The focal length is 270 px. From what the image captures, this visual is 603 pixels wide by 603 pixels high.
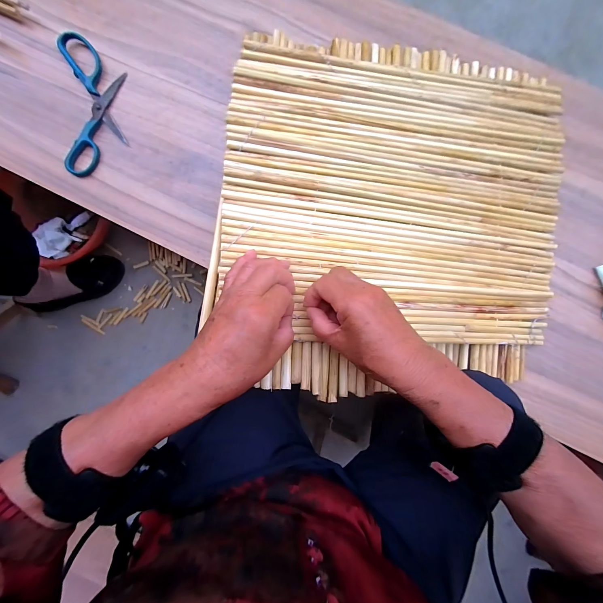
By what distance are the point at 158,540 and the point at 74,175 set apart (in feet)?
1.609

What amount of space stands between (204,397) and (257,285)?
0.313 ft

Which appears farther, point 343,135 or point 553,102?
point 553,102

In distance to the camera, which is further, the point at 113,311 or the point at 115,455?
the point at 113,311

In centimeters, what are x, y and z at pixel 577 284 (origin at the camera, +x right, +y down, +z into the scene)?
(39.4, -2.5, 38.1)

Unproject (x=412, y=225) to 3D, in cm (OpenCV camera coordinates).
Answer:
(14.0, -9.6, 33.4)

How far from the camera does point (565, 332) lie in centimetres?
38.0

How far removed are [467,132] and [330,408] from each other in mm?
582

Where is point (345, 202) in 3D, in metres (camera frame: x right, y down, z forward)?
(0.052, -0.117, 0.316)

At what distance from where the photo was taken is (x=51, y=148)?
40.4cm

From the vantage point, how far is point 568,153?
391mm

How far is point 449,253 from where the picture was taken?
0.344 meters

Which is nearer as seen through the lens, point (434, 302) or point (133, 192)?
point (434, 302)

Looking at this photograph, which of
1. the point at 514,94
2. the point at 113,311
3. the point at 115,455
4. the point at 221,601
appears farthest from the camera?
the point at 113,311

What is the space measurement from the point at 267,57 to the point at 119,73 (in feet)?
0.855

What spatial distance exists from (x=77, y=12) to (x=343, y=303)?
604mm

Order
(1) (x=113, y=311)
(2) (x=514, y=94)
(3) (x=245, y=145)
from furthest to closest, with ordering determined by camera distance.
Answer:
(1) (x=113, y=311) → (2) (x=514, y=94) → (3) (x=245, y=145)

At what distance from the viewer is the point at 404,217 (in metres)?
0.334

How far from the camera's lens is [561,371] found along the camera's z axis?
37.8 cm

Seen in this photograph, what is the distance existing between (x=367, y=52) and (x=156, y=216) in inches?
14.60

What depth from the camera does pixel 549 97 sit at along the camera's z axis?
0.373 metres

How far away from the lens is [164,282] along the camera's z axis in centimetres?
68.5

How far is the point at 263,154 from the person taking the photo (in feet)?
0.989
